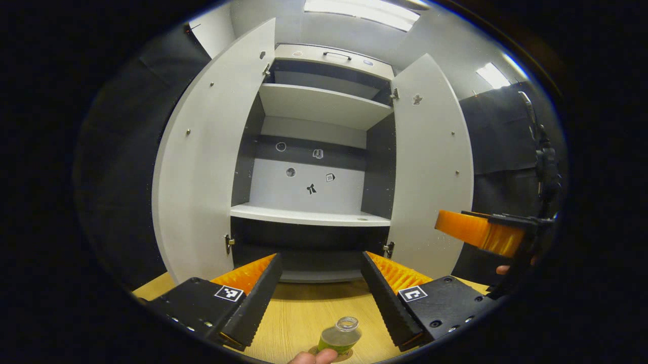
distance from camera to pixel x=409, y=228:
37.7 cm.
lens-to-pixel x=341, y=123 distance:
68.1 cm.
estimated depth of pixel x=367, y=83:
54.3 cm.
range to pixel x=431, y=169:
32.5 cm.
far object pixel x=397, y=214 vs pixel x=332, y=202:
Pixel x=332, y=202.
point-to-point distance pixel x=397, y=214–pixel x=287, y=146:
51.4 cm.
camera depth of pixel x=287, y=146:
65.2 cm.
